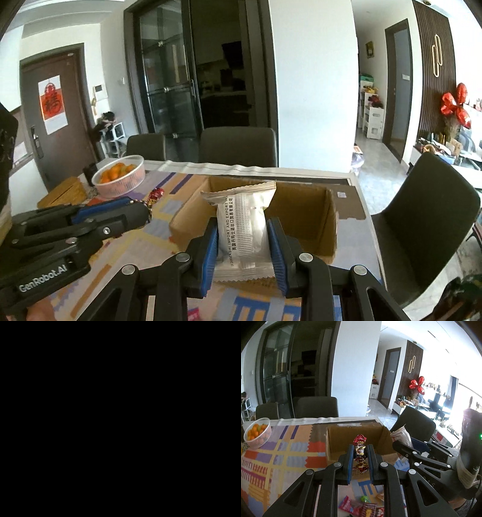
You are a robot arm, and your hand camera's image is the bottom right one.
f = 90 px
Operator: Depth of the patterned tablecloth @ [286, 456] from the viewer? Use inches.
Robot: 12.3in
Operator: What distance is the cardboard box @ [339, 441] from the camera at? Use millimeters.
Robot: 362mm
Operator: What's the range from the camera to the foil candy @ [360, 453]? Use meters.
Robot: 0.111m
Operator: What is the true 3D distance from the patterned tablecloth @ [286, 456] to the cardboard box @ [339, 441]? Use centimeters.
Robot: 28.2cm
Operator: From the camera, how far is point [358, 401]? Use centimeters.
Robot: 146.1cm
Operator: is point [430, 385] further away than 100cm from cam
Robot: Yep
